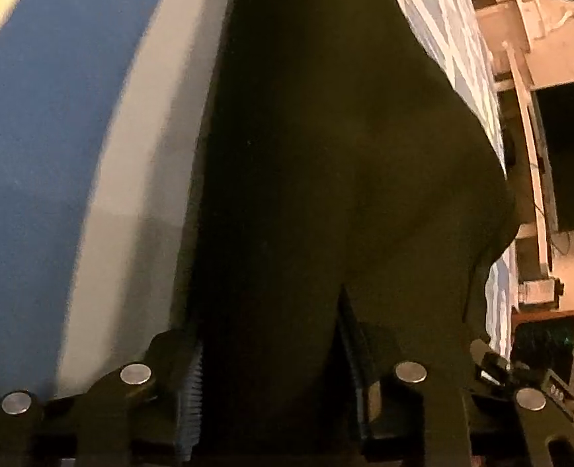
Camera-to-surface at (69, 77) range? Answer in centimeters. Tell me briefly. -> 9.6 cm.
Need depth of the surface at (217, 162) from the camera. Answer in centimeters. Tell me briefly. -> About 12.4 cm.
depth from camera for the surface at (235, 184)
Answer in centimeters. Tell me briefly. -> Close to 11.7 cm.
Say the depth of the surface at (535, 95). Answer in centimeters. Tell me briefly. -> 181.7 cm from the camera.
Which is the more distant of the surface at (527, 217) and the surface at (321, 380)? Answer in a sentence. -> The surface at (527, 217) is the farther one.
Need depth of the surface at (77, 43) from the camera. Answer in centimeters. Tell me briefly. -> Approximately 9.8 cm.
What is the true 3D distance from the surface at (321, 380) to the surface at (535, 95)? Answer in centimeters. Tell me briefly. -> Best guess: 231.8 cm.
